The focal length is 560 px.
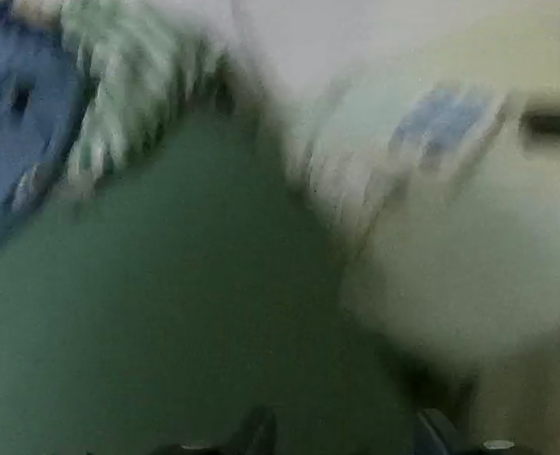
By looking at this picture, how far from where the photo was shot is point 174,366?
26.5cm

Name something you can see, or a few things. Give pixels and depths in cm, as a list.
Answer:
- pale cloth-covered table (503,258): 45.2 cm

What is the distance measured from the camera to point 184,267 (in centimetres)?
32.1

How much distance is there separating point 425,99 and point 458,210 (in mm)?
193

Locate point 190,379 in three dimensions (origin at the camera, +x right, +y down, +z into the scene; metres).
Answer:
(-0.043, 0.070, 0.257)

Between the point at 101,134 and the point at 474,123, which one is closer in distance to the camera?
the point at 101,134

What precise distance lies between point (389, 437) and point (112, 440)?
4.87 inches

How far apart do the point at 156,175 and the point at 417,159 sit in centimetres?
26.3

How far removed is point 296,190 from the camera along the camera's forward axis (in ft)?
1.23

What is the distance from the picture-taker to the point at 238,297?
0.962 feet

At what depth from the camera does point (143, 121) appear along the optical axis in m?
0.41

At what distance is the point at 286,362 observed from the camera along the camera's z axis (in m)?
0.25

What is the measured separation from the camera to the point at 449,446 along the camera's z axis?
95 mm

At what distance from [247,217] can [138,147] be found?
12.3 centimetres

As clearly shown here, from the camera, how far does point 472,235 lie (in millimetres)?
475

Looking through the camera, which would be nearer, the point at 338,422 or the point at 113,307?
the point at 338,422

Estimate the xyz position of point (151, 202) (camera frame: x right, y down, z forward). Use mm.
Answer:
(-87, -18, 379)

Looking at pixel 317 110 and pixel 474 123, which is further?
pixel 317 110
